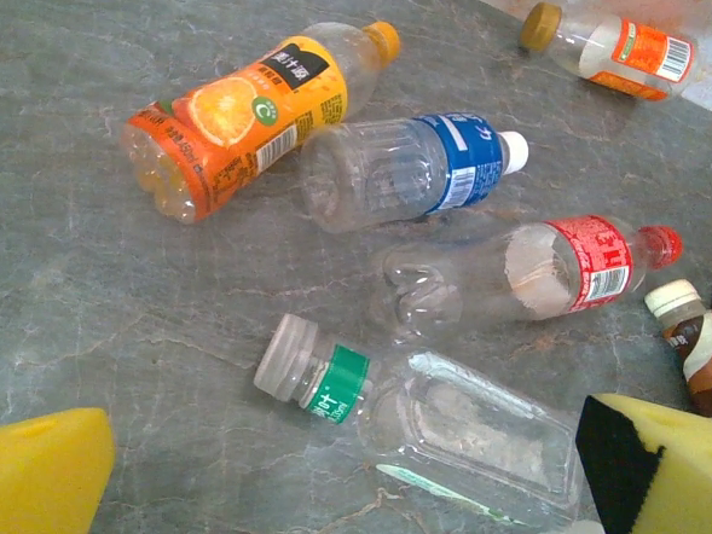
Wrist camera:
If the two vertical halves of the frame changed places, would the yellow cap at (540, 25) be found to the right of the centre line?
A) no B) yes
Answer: A)
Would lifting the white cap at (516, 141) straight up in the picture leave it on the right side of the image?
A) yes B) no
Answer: A)
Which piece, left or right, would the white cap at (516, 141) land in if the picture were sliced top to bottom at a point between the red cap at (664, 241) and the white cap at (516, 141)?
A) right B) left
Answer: B)
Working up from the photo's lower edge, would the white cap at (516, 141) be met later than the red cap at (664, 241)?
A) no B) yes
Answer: B)
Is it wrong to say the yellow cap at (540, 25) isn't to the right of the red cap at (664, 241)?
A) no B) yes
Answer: A)
